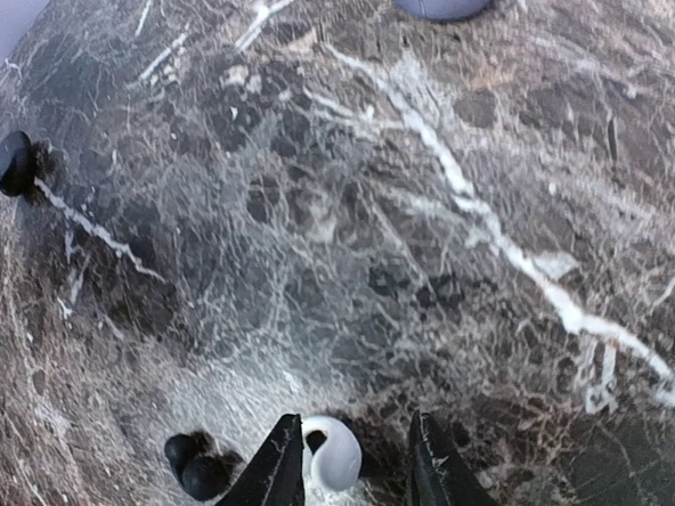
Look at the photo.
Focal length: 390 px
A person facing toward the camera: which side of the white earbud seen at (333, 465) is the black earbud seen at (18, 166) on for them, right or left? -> right
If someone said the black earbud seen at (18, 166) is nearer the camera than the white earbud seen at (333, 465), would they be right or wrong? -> wrong
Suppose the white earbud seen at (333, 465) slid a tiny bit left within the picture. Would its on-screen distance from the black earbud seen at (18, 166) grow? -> no
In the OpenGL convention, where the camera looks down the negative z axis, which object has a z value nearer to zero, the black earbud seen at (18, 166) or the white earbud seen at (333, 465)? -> the white earbud
